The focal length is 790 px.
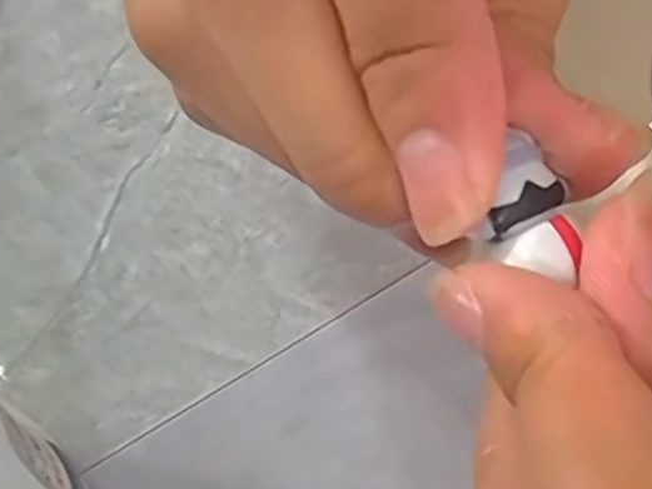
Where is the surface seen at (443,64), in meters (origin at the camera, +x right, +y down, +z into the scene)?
(0.013, -0.019, 0.088)

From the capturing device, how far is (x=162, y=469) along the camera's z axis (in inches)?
5.52

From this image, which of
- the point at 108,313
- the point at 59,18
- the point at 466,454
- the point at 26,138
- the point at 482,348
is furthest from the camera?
the point at 59,18

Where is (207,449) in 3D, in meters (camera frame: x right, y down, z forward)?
(-0.021, 0.037, 0.142)

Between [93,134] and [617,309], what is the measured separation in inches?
5.73

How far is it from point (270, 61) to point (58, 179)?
111mm

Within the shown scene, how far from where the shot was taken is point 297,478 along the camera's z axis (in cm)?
13.6

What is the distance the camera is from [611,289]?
86 millimetres

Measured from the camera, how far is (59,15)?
0.752 feet

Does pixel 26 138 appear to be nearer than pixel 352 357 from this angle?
No

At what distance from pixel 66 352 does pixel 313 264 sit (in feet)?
0.167

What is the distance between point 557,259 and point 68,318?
10.7cm

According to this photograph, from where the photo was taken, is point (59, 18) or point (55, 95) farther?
point (59, 18)

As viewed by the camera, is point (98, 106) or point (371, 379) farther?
point (98, 106)

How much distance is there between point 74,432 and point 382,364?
0.057 m

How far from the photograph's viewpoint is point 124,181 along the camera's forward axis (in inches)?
7.32

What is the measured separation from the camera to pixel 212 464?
140 mm

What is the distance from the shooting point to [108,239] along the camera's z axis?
0.175 m

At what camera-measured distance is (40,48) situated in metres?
0.220

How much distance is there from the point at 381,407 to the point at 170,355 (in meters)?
0.042

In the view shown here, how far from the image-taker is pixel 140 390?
15.1 centimetres

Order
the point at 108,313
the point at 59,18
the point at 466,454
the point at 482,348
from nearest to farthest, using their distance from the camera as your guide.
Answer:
the point at 482,348 → the point at 466,454 → the point at 108,313 → the point at 59,18

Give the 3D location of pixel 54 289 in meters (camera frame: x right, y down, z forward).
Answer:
(-0.055, 0.010, 0.169)
